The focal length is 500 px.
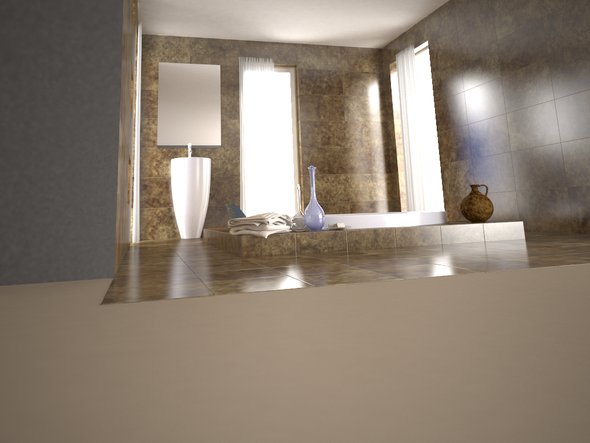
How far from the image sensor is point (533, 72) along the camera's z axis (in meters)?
4.17

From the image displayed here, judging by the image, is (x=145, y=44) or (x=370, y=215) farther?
(x=145, y=44)

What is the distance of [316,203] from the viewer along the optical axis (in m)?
3.23

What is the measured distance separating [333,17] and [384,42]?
1260mm

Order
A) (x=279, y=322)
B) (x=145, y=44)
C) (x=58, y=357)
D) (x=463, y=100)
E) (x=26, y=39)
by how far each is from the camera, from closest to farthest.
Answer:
(x=58, y=357) < (x=279, y=322) < (x=26, y=39) < (x=463, y=100) < (x=145, y=44)

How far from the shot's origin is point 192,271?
7.84 ft

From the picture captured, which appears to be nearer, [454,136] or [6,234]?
[6,234]

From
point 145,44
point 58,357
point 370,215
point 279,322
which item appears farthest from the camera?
point 145,44

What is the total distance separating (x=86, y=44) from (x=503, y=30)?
12.6ft

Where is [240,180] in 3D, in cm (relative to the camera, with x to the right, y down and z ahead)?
(-68, -50, 624)

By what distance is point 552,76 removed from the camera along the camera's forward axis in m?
3.99

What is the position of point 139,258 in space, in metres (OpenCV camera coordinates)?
(-0.97, 0.22, 3.25)

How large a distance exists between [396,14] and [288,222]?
3.39 meters

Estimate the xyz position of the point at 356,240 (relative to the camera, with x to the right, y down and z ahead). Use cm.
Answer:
(38, 11, 325)

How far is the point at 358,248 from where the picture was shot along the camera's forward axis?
3.25 metres

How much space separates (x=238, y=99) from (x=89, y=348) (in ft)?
18.0

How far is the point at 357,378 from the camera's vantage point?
0.82 m

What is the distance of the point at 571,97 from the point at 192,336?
3.82 m

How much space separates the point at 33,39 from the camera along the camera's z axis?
2.13 m

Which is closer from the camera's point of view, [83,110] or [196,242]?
[83,110]

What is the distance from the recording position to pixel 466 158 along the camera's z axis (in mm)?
5222

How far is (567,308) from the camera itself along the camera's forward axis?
125 centimetres

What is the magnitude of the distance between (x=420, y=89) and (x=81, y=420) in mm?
6536
